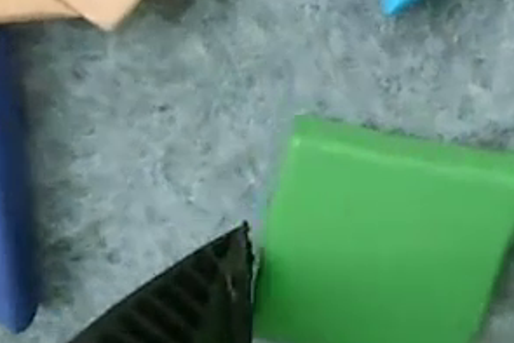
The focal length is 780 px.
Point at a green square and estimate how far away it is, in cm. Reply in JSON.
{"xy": [389, 232], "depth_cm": 10.8}
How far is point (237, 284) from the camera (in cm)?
11.2
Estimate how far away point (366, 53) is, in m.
0.110
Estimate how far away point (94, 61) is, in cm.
11.2
